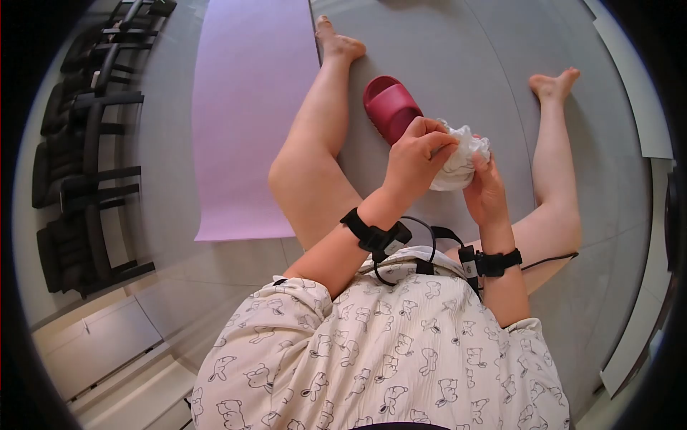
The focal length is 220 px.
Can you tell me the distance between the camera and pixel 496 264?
10.94 inches

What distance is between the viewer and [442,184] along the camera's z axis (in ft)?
1.06

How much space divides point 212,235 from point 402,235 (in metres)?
0.69

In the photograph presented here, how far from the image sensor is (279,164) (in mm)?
401

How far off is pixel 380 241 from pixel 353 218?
1.94 inches

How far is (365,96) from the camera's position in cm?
47.5

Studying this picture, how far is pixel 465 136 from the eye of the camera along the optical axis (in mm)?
270

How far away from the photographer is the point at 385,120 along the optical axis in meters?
0.43

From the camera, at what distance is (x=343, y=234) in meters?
0.30

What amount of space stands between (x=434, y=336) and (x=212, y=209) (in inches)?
30.34

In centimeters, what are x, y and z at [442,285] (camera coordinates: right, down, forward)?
(13.2, 8.7, 27.3)

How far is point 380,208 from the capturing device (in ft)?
0.92

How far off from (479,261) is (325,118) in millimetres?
398

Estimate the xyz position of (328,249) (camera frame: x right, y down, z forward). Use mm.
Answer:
(-25, 38, 301)

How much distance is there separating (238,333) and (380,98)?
48.2 centimetres

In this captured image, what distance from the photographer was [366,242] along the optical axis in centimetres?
29.3

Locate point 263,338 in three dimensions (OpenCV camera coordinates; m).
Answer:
(-0.077, 0.107, 0.172)
